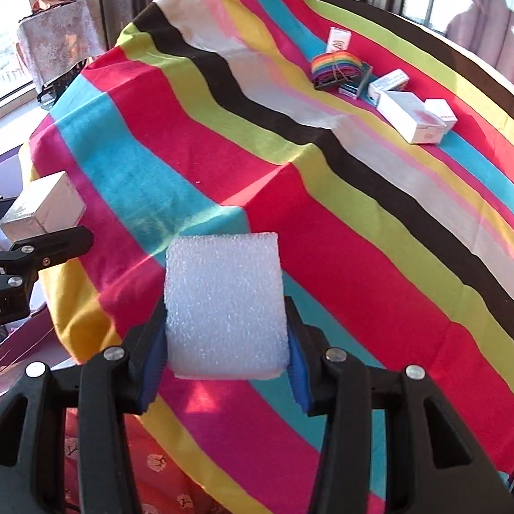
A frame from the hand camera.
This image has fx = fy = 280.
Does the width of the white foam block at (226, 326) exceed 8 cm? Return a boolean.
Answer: false
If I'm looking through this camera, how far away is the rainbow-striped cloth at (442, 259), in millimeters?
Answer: 182 mm
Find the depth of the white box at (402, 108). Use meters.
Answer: 0.280 m
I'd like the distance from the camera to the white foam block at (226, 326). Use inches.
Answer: 4.2 in
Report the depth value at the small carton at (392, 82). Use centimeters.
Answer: 31.8 cm
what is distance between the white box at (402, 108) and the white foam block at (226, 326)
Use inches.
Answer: 14.1 in
